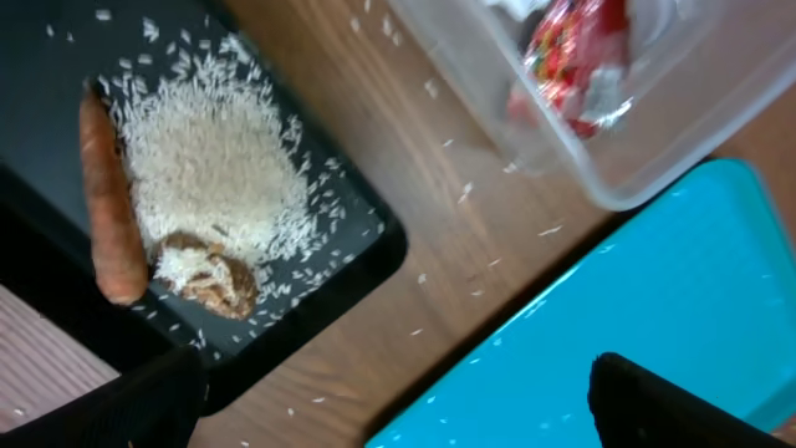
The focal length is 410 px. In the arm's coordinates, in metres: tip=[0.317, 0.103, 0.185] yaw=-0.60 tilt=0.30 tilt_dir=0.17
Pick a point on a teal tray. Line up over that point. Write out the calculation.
Teal tray: at (675, 298)
Spot straight below the gripper: (337, 208)
Gap right in the picture ≈ 0.293 m
Gap up in the picture ≈ -0.090 m
Picture right, in the arm's axes = (cos(yaw), sin(yaw)) = (cos(-0.60), sin(-0.60)) = (0.825, -0.565)
Picture up, in the arm's axes = (-sin(yaw), cos(yaw)) = (0.565, 0.825)
Move = gap right · picture right + gap up · picture up = 0.293 · (0.825, -0.565) + (-0.090) · (0.565, 0.825) = (0.191, -0.240) m
New position = tip + move = (0.317, 0.103) + (0.191, -0.240) = (0.508, -0.137) m
Distance to move = √(0.191² + (-0.240)²) = 0.307 m
Lined up before moving (within 0.02 m)? 0.307 ≥ 0.02, so no
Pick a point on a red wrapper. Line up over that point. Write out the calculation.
Red wrapper: at (576, 61)
Spot straight below the gripper: (337, 208)
Gap right in the picture ≈ 0.150 m
Gap up in the picture ≈ 0.096 m
Picture right, in the arm's axes = (cos(yaw), sin(yaw)) = (cos(-0.60), sin(-0.60)) = (0.825, -0.565)
Picture up, in the arm's axes = (-sin(yaw), cos(yaw)) = (0.565, 0.825)
Move = gap right · picture right + gap up · picture up = 0.150 · (0.825, -0.565) + 0.096 · (0.565, 0.825) = (0.178, -0.006) m
New position = tip + move = (0.317, 0.103) + (0.178, -0.006) = (0.495, 0.097) m
Distance to move = √(0.178² + (-0.006)²) = 0.178 m
Lined up before moving (within 0.02 m)? 0.178 ≥ 0.02, so no
